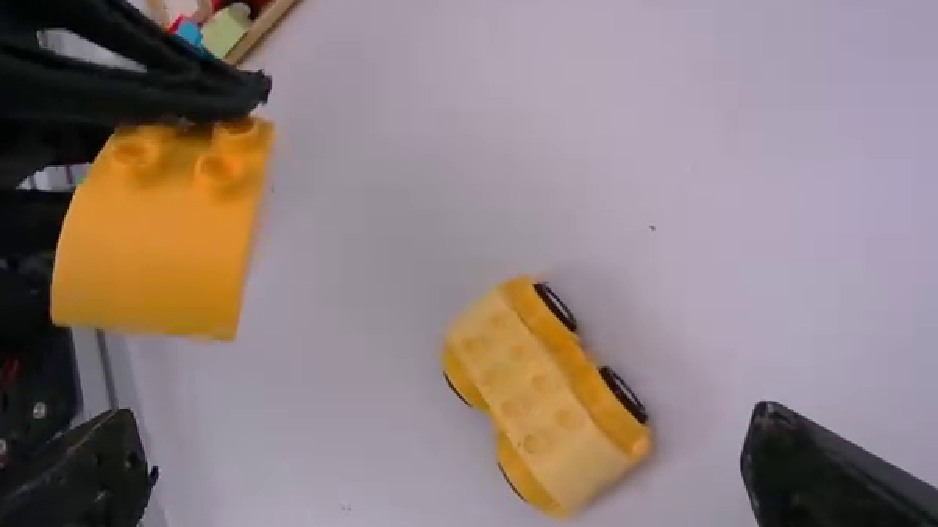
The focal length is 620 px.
Input: Scanning the camera image from right to left, does the block at <159, 228> show up later than the gripper?
Output: yes
Input: In 'the block at <159, 228> is ___ the camera than the car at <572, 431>', which phrase, farther from or closer to, would make the sentence right?
Output: closer to
Input: If a robot asked for the item further right, in the camera's view, chose wrongly, which did it take, the block at <159, 228> or the car?
Output: the block
Input: Suppose you skip the block at <159, 228> except when it is nearer the camera than the car. Do you skip the block at <159, 228>?
Output: no
Input: On which side of the car, left or right as the camera sees it, should a brace go so it doesn't tip when the gripper pulls it sideways?
Output: left
